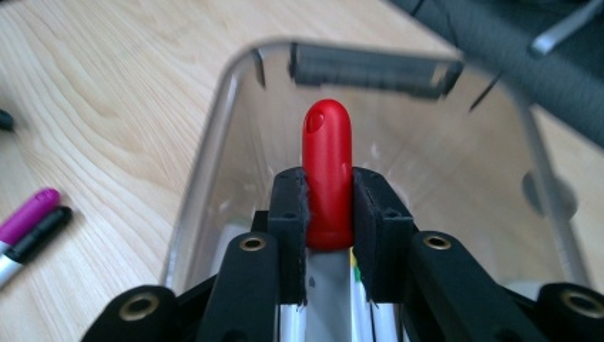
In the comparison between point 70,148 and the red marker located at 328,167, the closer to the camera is the red marker located at 328,167.
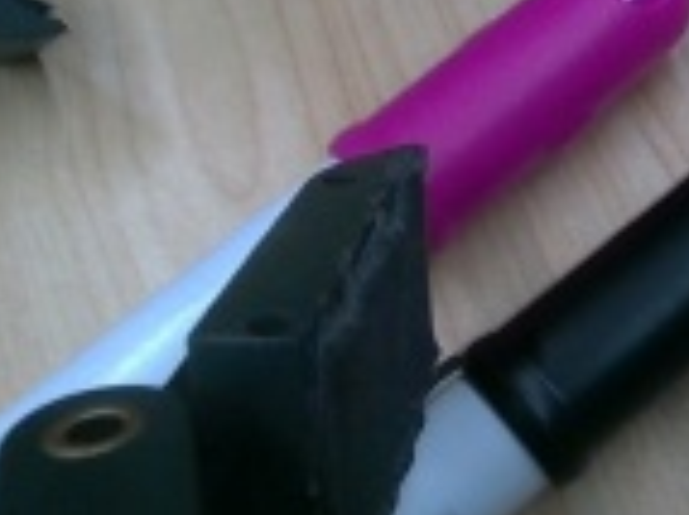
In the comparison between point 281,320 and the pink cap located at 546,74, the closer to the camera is point 281,320.
